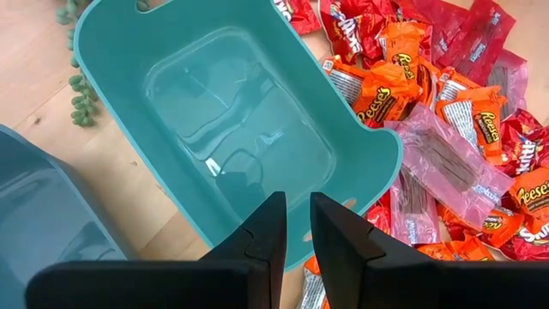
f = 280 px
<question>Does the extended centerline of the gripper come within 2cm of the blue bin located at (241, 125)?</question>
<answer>nope</answer>
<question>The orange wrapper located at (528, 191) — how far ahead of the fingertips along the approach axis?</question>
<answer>Around 14.6cm forward.</answer>
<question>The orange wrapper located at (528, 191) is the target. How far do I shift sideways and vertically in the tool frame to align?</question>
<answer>It's 23.6cm right and 6.8cm down.</answer>
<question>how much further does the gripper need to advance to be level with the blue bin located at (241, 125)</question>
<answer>14.9cm.</answer>
